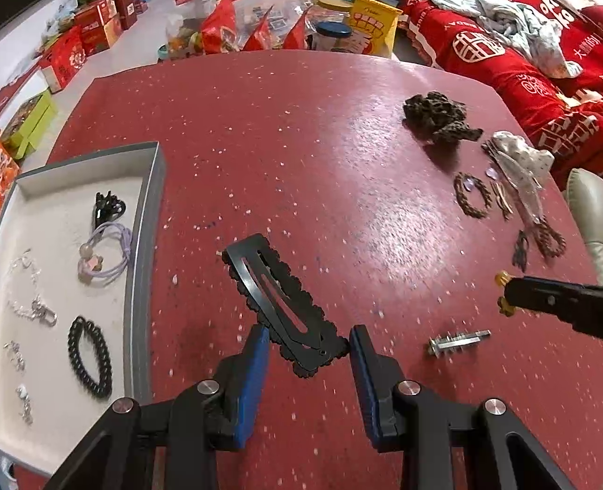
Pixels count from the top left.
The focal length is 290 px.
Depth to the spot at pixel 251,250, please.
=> approx. 14.7 cm
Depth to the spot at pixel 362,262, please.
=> approx. 23.3 cm
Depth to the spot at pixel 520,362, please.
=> approx. 20.1 cm
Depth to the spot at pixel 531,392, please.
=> approx. 18.7 cm
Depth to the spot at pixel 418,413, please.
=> approx. 5.9 cm
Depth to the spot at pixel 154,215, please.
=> approx. 22.3 cm
